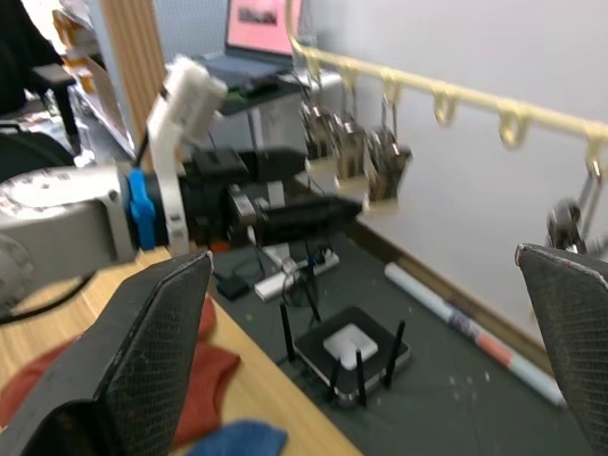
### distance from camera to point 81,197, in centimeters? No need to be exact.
24 cm

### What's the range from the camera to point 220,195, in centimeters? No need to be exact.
27 cm

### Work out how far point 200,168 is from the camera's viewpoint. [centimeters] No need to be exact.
26 cm

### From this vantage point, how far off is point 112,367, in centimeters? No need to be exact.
6 cm

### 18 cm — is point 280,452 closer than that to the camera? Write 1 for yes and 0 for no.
0

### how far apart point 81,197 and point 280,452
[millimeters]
241 mm

